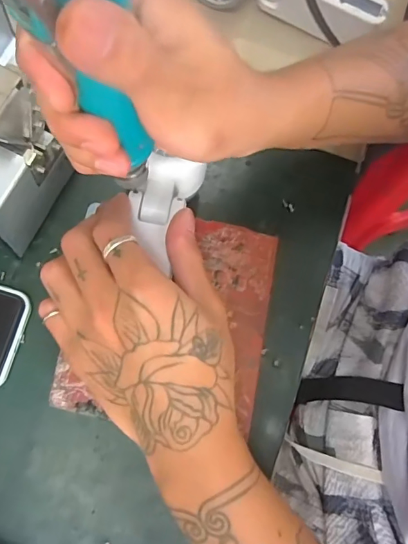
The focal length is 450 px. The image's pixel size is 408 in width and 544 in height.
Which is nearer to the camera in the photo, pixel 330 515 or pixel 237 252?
pixel 237 252

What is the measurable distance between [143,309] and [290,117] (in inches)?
5.03

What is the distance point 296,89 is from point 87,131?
0.117 m

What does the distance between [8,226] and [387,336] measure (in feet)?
1.189

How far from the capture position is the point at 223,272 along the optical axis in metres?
0.315

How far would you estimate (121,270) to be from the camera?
0.241 meters

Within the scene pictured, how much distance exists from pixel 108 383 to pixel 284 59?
32.4 cm

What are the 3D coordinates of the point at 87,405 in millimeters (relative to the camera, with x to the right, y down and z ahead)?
(-75, 85, 280)

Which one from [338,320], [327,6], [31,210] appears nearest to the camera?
[31,210]

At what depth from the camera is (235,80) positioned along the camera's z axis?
0.205 m

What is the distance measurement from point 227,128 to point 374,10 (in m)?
0.258

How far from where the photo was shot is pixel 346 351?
1.593ft

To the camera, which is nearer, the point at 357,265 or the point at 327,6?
the point at 327,6

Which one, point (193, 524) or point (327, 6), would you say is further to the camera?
point (327, 6)

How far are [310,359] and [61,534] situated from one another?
311mm

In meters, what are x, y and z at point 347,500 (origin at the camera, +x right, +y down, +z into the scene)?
(0.132, 0.215, 0.439)

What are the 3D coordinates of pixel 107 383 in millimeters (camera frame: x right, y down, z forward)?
(-55, 63, 250)

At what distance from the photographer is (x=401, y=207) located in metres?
0.998

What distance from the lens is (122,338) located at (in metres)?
0.236

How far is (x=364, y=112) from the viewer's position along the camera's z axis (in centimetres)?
27.6

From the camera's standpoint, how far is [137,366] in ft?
0.778

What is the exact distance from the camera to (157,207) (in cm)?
30.3

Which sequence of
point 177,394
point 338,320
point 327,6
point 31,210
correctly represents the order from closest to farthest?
point 177,394, point 31,210, point 327,6, point 338,320
